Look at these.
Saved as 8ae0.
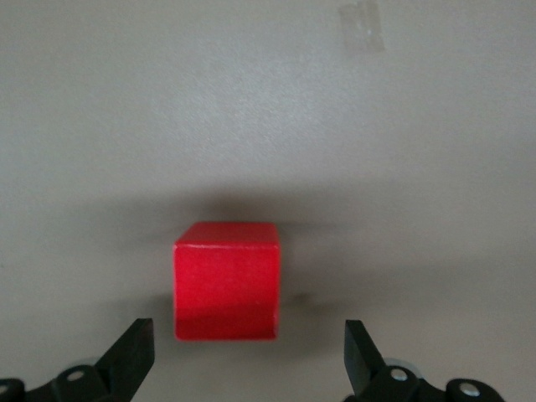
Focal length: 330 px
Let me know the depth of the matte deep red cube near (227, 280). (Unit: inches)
Estimated at 5.7 in.
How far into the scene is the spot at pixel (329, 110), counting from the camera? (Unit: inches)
The spot at pixel (329, 110) sits about 7.3 in away.
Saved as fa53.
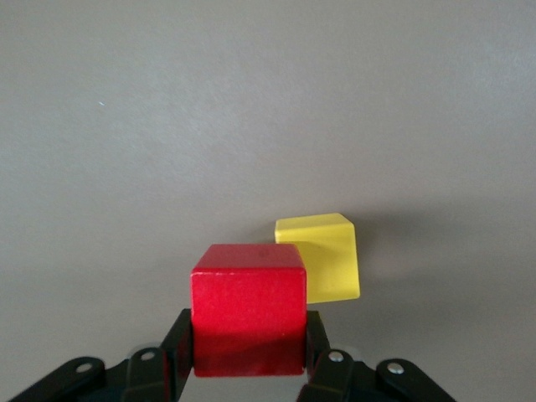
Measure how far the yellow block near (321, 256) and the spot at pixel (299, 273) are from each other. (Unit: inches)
Estimated: 2.8 in.
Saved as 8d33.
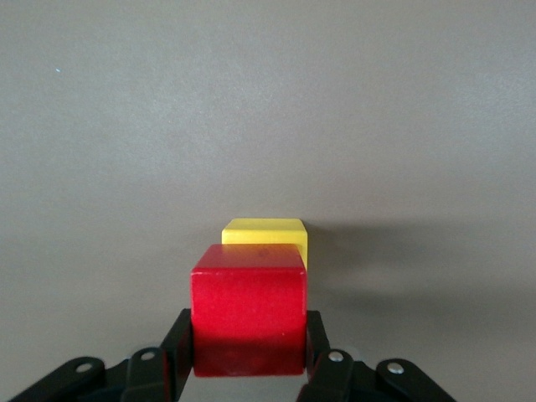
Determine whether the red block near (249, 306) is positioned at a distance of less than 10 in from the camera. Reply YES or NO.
YES
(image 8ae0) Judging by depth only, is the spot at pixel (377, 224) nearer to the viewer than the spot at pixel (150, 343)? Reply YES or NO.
NO
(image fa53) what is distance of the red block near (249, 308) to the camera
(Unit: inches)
5.5 in from the camera.
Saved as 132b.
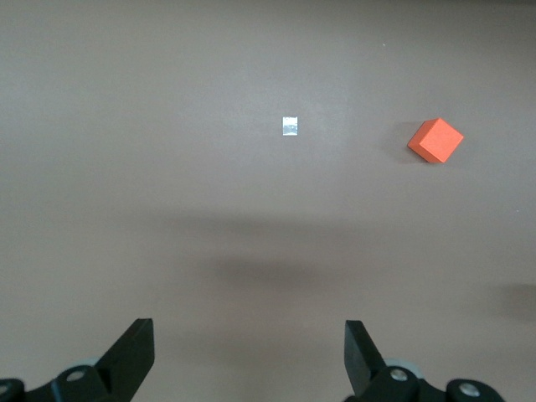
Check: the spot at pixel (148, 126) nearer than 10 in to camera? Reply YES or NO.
NO
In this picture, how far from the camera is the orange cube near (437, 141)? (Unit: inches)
Somewhere near 19.0 in.
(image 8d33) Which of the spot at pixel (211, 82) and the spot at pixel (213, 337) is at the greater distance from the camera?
The spot at pixel (211, 82) is farther.
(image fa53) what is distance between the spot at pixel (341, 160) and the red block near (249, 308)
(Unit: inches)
It's about 5.5 in.
